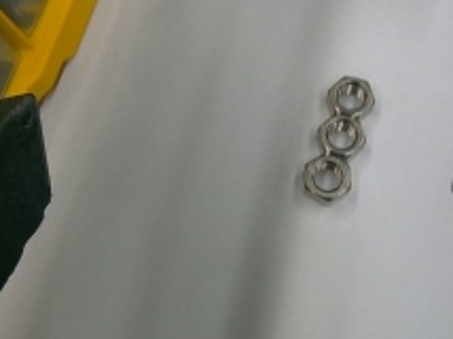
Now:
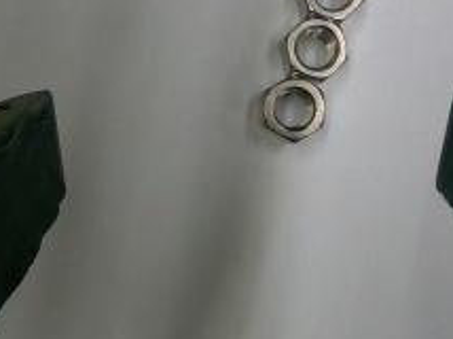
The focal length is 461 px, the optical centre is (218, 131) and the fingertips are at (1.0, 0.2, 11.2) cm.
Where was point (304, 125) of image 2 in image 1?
[335, 188]
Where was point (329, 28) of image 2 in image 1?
[349, 121]
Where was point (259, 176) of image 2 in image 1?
[303, 231]
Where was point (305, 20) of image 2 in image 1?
[333, 116]
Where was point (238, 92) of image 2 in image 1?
[287, 169]
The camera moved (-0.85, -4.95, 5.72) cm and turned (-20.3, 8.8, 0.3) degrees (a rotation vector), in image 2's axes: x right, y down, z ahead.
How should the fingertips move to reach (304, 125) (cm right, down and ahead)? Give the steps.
Same point in image 1: (335, 188)
Lens distortion: small
Corrected for the turn = (335, 188) rotated by (20.3, -8.8, -0.3) degrees = (263, 22)
Shift in y = 22 − 125 = -103 px
Pixels from centre = 22 − 131 = -109 px
Depth = (focal length × move down − pixels from centre × move ahead) / shift = (461 × (-4.95) − (-109) × 5.72) / (-103) = (-2281.95 − (-623.48)) / (-103) = -1658.47 / (-103) = 16.1 cm
Right of the camera = (x − centre x) × depth / focal length = (304 − 218) × 16.1 / 461 = 3.0 cm
Down from the camera = (y − centre y) × depth / focal length = (125 − 131) × 16.1 / 461 = -0.2 cm
From the fingertips = (right, down, depth) − fingertips = (3.0, -0.2, 16.1) − (1.0, 0.2, 11.2) = (2.0, -0.4, 4.9) cm
Between the fingers? no
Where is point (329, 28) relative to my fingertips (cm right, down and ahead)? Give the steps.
Same point in image 1: (349, 121)
Lens distortion: small
Corrected for the turn = (349, 121) rotated by (20.3, -8.8, -0.3) degrees = (281, -49)
Shift in y = -49 − 28 = -77 px
Pixels from centre = -49 − 131 = -180 px
Depth = (focal length × move down − pixels from centre × move ahead) / shift = (461 × (-4.95) − (-180) × 5.72) / (-77) = (-2281.95 − (-1029.6)) / (-77) = -1252.35 / (-77) = 16.3 cm
Right of the camera = (x − centre x) × depth / focal length = (329 − 218) × 16.3 / 461 = 3.9 cm
Down from the camera = (y − centre y) × depth / focal length = (28 − 131) × 16.3 / 461 = -3.6 cm
From the fingertips = (right, down, depth) − fingertips = (3.9, -3.6, 16.3) − (1.0, 0.2, 11.2) = (2.9, -3.8, 5.1) cm
Between the fingers? no
